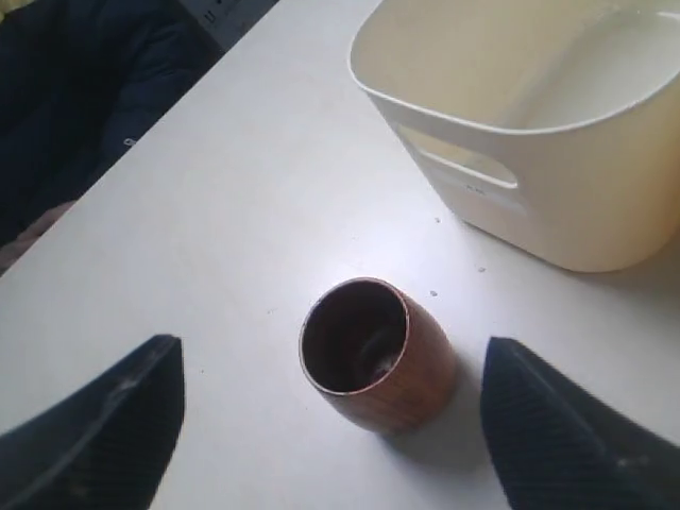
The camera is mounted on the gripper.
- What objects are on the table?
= A cup and a plastic bin
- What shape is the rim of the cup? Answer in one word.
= Round
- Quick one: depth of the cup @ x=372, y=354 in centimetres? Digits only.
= 33
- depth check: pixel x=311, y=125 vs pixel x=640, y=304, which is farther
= pixel x=311, y=125
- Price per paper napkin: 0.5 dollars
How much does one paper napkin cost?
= 0.5 dollars
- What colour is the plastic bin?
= Cream
